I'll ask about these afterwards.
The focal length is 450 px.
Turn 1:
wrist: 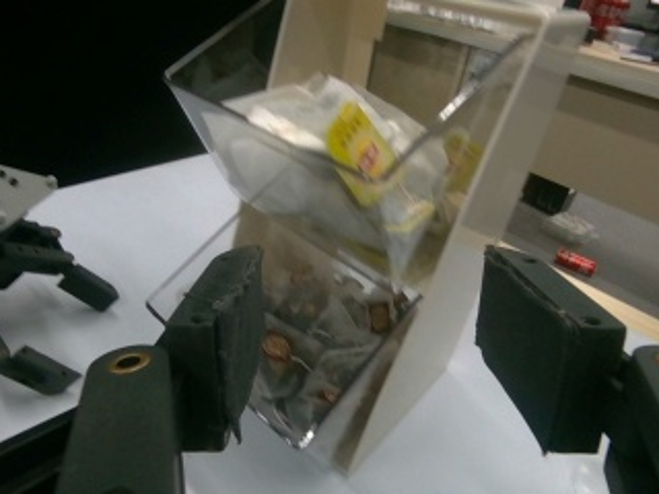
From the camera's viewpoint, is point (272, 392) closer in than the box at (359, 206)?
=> Nope.
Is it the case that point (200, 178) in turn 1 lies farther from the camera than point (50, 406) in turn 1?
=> Yep.
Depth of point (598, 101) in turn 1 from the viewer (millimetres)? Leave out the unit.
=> 1361
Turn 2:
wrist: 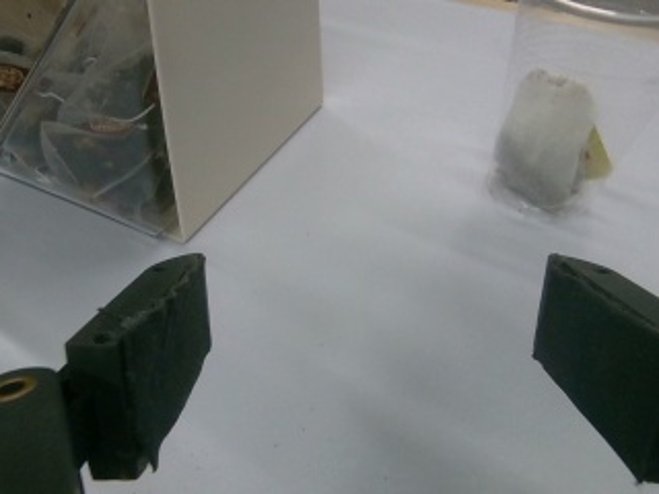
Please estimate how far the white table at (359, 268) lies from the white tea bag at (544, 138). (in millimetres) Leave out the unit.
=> 91
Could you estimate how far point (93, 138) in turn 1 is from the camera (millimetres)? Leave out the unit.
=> 1009
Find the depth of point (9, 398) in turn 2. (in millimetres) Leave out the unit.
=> 59
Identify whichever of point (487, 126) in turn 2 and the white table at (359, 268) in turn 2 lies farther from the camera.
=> point (487, 126) in turn 2
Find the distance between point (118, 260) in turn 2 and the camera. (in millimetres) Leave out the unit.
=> 197
